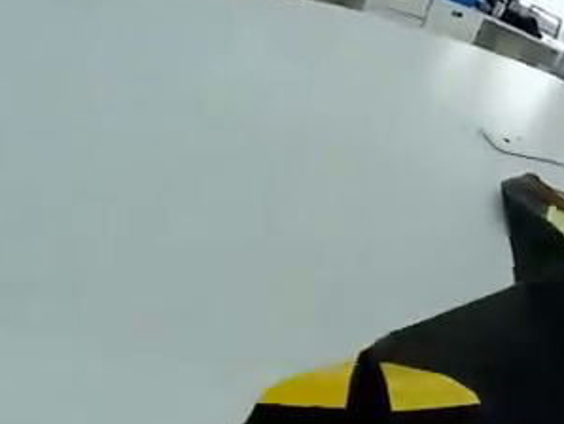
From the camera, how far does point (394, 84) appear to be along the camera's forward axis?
512mm

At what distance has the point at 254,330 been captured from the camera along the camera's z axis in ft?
0.67

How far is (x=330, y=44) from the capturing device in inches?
23.53

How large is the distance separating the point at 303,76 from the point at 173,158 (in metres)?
0.24

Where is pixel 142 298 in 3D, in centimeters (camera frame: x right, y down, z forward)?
(-7.7, 4.6, 20.6)

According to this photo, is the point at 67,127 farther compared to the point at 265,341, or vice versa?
the point at 67,127

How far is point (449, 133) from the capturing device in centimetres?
42.8

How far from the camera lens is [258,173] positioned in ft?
1.03

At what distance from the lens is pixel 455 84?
57.7 centimetres

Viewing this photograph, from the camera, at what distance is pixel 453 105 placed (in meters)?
0.50

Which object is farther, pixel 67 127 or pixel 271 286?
pixel 67 127

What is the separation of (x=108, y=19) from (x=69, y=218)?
464 mm

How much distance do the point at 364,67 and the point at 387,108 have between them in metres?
0.13

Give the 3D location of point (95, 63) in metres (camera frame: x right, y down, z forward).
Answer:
(-0.234, -0.172, 0.423)

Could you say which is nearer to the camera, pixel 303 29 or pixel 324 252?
pixel 324 252

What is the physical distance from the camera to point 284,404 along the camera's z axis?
95 mm

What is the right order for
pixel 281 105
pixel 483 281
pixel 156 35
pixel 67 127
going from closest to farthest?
pixel 483 281
pixel 67 127
pixel 281 105
pixel 156 35

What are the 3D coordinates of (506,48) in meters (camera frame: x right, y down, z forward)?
(1.629, -1.239, 2.454)

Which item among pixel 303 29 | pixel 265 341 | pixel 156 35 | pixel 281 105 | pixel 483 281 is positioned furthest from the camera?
pixel 303 29

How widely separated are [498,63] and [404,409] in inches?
38.68

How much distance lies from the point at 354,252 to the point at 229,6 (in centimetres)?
60.0

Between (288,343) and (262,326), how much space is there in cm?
1.7

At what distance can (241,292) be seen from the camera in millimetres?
222
